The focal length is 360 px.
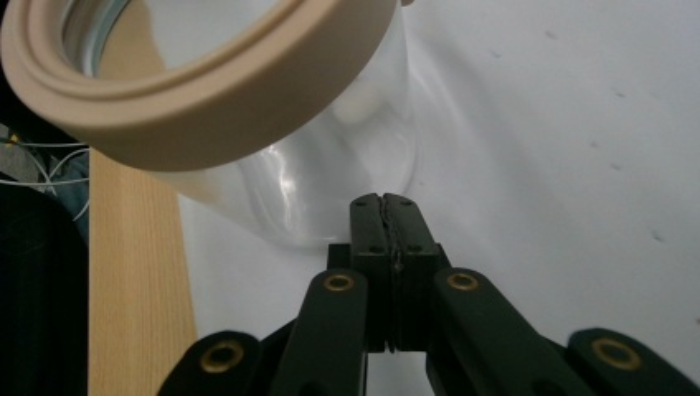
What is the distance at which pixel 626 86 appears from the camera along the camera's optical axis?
5.14 inches

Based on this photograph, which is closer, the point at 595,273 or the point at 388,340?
the point at 388,340

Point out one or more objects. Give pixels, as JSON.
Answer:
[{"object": "tan ring", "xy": [207, 91]}, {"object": "jar", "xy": [331, 174]}]

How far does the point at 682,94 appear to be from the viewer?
0.12m

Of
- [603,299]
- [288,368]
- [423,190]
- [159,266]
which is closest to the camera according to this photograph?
[288,368]

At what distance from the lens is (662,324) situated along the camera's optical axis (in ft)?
0.34

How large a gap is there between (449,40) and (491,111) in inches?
1.61

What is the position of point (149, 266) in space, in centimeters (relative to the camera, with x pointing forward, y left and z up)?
(17.3, 9.7, -3.3)

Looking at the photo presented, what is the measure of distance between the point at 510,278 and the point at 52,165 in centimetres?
33.9

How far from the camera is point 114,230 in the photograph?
7.32 inches

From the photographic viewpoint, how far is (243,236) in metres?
0.15

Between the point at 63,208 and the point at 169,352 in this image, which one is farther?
the point at 63,208

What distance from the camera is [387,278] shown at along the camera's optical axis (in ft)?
0.26

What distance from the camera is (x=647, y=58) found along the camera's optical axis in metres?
0.13

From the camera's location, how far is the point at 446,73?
152mm

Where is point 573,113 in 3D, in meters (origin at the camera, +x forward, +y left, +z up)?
(0.132, -0.083, 0.031)

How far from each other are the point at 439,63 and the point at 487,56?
2.0 centimetres

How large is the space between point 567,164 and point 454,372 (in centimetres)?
9.6
